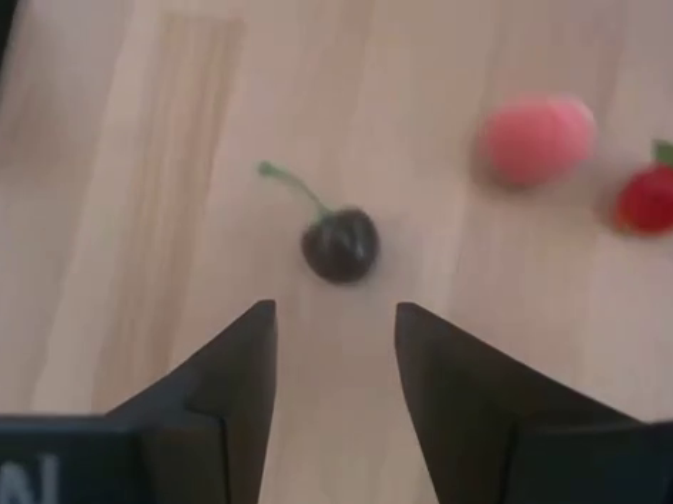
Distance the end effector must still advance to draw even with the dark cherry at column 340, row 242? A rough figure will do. 0.04 m.
